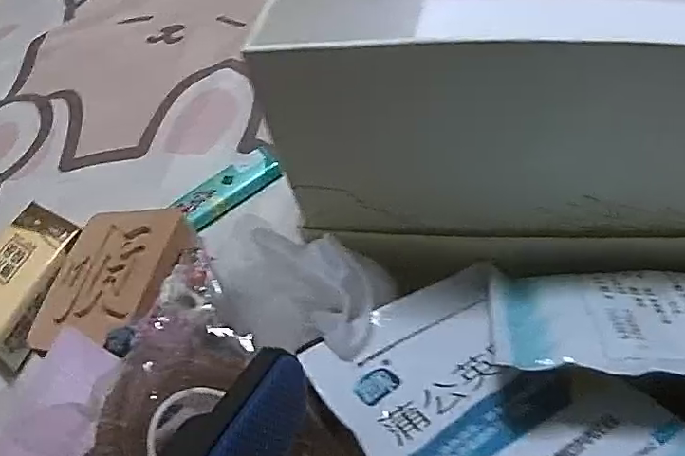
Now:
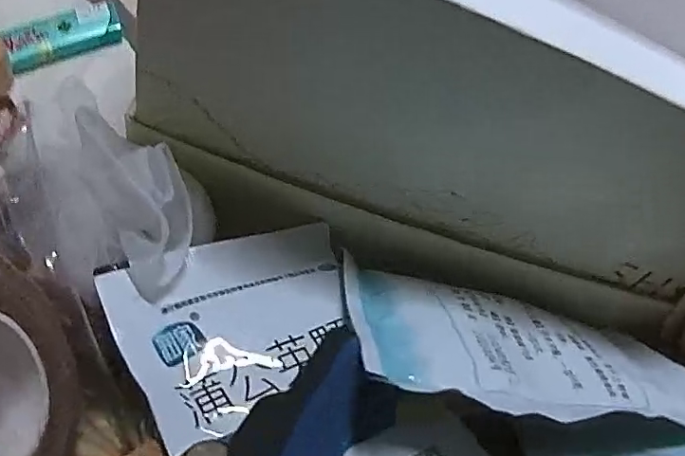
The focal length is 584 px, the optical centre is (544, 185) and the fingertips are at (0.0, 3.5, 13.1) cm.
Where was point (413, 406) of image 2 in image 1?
[581, 383]
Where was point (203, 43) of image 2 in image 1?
[333, 148]
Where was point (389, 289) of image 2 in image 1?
[535, 294]
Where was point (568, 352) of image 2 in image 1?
out of view
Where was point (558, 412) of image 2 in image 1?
[682, 366]
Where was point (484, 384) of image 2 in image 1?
[611, 354]
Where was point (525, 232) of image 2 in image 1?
[666, 210]
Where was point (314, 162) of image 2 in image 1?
[465, 211]
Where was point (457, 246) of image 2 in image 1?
[612, 241]
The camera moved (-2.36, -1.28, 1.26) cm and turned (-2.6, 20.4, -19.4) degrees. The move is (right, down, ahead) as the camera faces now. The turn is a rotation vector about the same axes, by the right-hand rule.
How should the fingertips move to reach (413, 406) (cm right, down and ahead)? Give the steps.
In image 1: (581, 383)
Lens distortion: too large to triangulate
Estimated depth: about 11.8 cm
Right of the camera: about -2.9 cm
Down from the camera: about 4.8 cm
Offset = (right, down, depth) - fingertips = (-2.9, 4.8, 11.8) - (0.0, 3.5, 13.1) = (-2.9, 1.3, -1.3) cm
Is that point where the fingertips would close? maybe
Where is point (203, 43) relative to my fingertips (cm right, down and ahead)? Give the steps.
In image 1: (333, 148)
Lens distortion: too large to triangulate
Estimated depth: about 11.1 cm
Right of the camera: about -7.6 cm
Down from the camera: about -3.2 cm
Offset = (right, down, depth) - fingertips = (-7.6, -3.2, 11.1) - (0.0, 3.5, 13.1) = (-7.6, -6.7, -2.0) cm
Is that point where the fingertips would close? no
